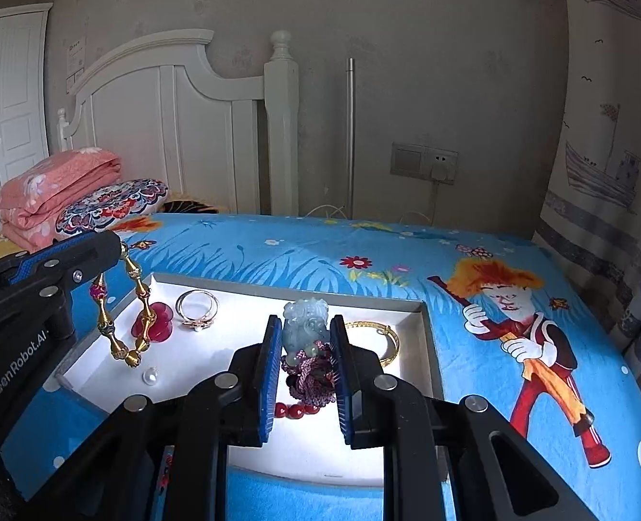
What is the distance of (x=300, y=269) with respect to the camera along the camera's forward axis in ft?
1.227

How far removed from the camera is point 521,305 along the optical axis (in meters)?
0.305

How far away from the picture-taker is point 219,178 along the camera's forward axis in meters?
0.899

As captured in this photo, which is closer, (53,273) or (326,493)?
(53,273)

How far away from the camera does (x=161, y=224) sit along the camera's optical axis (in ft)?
1.534

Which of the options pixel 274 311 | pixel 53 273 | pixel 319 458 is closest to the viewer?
pixel 53 273

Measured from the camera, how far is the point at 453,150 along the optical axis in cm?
67.7

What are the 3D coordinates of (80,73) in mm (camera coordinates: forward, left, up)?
(969, 1301, 1025)

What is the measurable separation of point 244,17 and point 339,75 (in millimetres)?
376

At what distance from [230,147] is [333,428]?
2.773 ft

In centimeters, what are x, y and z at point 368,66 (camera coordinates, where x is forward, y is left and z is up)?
(64.5, -13.1, 50.0)

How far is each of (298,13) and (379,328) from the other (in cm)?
83.6

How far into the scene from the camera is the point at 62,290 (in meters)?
0.069

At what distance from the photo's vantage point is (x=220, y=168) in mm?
879

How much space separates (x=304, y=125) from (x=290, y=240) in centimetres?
49.0

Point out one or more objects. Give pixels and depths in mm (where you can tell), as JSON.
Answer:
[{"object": "red pendant", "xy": [157, 323]}, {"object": "pearl", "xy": [150, 375], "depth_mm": 209}, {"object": "purple knotted cord", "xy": [313, 380]}, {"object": "white shallow tray", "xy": [428, 320], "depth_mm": 244}, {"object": "silver ring", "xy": [197, 308]}, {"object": "gold bangle", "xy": [387, 339]}]

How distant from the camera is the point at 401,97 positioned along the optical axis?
660 mm

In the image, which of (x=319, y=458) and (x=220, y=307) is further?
(x=220, y=307)
